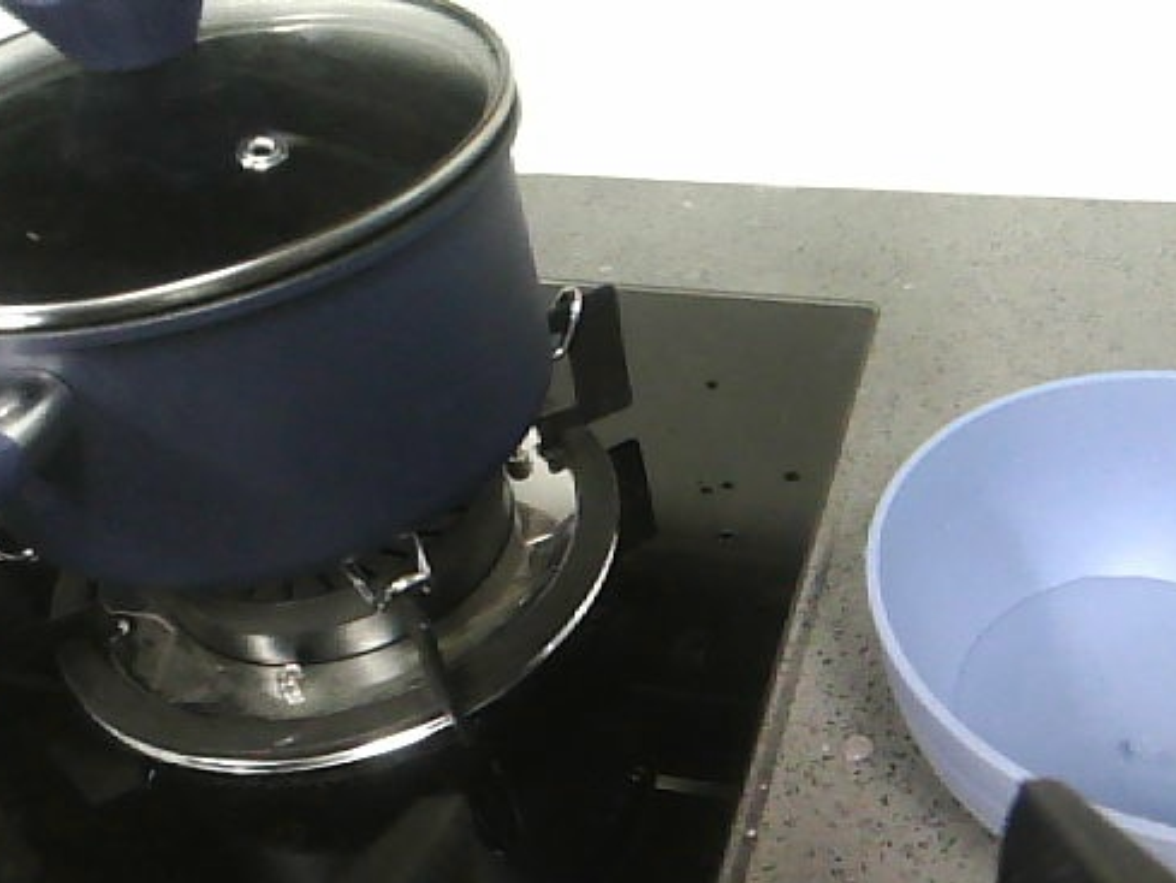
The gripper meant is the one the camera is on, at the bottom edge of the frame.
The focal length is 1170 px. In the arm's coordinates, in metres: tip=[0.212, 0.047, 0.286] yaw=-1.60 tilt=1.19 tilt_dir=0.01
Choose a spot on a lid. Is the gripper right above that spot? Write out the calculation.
Lid: at (205, 145)
Where the gripper would land: below the image
Gap right in the image ≈ -0.121 m
Gap up in the image ≈ 0.201 m
Image right, in the arm's axes = (cos(yaw), sin(yaw)) = (cos(-1.60), sin(-1.60)) = (-0.029, -1.000)
Image up, in the arm's axes = (-sin(yaw), cos(yaw)) = (1.000, -0.029)
Move = gap right × image right + gap up × image up = -0.121 × (-0.029, -1.000) + 0.201 × (1.000, -0.029) = (0.205, 0.115) m
Goal = tip + move = (0.212, 0.047) + (0.205, 0.115) = (0.417, 0.162) m
Distance to move = √(0.205² + 0.115²) = 0.235 m
Lined up (within 0.02 m)? 0.235 ≥ 0.02, so no
